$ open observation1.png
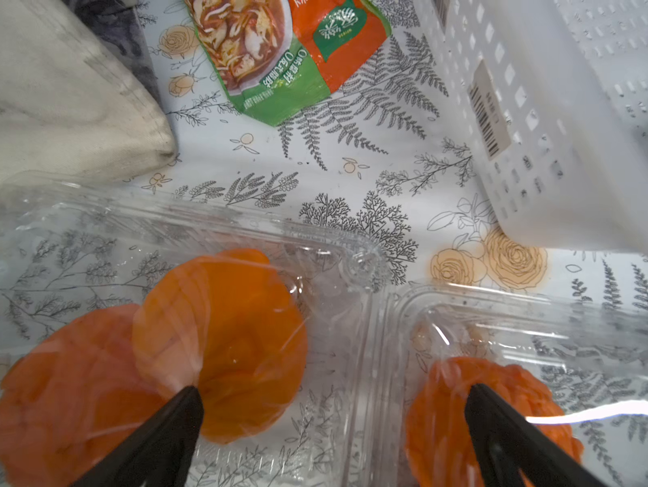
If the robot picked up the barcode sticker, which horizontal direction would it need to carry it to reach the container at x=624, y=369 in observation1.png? Right.
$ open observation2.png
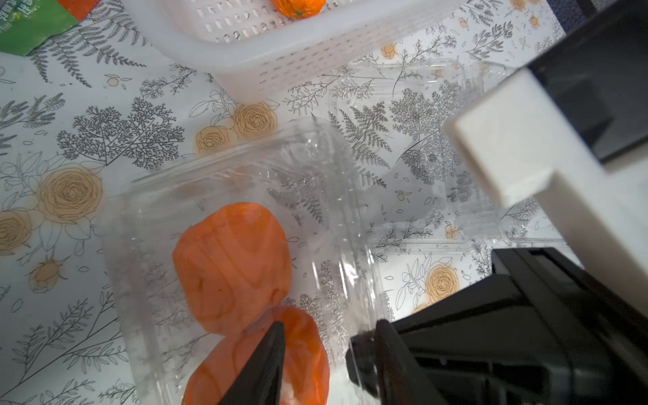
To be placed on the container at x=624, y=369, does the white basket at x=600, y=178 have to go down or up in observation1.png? Down.
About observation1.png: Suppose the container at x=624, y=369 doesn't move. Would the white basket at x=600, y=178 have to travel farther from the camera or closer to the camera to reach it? Farther.
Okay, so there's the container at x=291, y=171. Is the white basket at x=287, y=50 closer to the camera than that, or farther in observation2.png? Closer.
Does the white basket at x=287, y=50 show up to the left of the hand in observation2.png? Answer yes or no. Yes.
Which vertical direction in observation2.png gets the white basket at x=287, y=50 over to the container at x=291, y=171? Down.
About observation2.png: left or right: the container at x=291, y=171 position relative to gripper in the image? Left.
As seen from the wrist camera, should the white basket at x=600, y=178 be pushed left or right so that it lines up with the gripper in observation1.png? Left.
